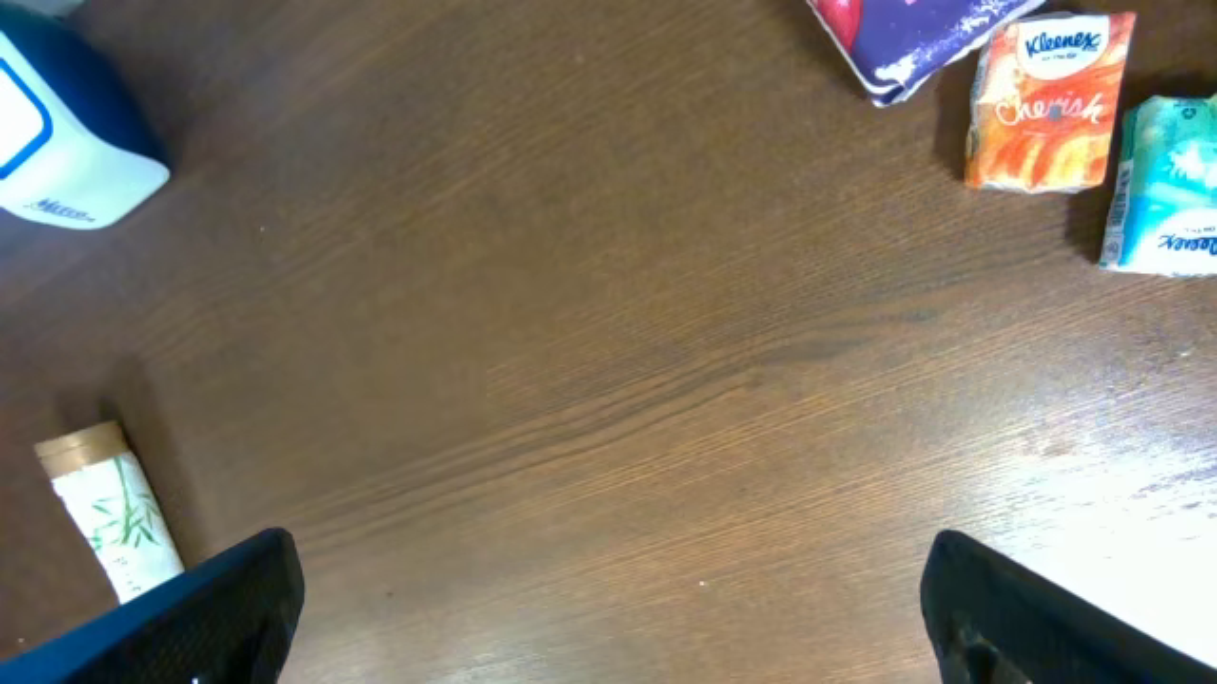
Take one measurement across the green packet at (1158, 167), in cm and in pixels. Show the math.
Actual span ≈ 7.9 cm
Edge pixels: (1158, 97), (1158, 272)
Span in pixels = 272 - 97 = 175 px
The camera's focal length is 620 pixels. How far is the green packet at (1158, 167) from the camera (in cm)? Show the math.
Distance from the camera = focal length × actual span / span in pixels = 620 × 7.9 / 175 = 28.0 cm
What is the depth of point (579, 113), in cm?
35.3
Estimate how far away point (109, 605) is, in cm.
48.9
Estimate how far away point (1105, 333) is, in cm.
30.3
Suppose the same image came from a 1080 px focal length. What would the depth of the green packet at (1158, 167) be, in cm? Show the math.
Distance from the camera = focal length × actual span / span in pixels = 1080 × 7.9 / 175 = 48.8 cm
